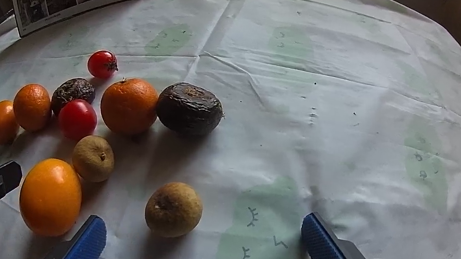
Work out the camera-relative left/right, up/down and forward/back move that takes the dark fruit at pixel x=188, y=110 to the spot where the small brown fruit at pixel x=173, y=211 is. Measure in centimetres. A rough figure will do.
1 cm left; 5 cm down; 3 cm back
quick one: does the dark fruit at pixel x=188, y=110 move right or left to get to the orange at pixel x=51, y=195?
left
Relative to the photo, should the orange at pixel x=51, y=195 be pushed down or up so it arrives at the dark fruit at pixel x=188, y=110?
up
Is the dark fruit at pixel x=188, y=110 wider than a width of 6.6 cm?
no
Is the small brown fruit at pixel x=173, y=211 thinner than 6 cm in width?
yes
